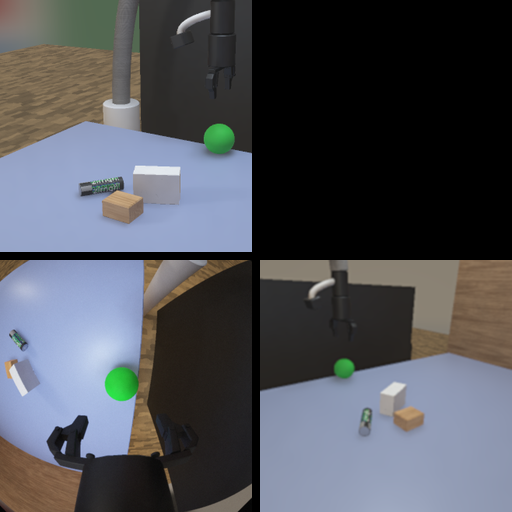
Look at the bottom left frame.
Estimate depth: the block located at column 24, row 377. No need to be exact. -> ~6 inches
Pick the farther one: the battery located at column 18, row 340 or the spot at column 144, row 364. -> The spot at column 144, row 364
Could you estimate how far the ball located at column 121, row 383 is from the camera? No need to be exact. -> ~6 inches
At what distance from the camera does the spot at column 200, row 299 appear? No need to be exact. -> ~10 inches
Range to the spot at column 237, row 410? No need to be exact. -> ~7 inches
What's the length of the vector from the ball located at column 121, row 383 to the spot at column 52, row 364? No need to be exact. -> ~6 inches
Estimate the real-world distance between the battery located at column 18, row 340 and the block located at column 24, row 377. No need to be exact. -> ~3 inches
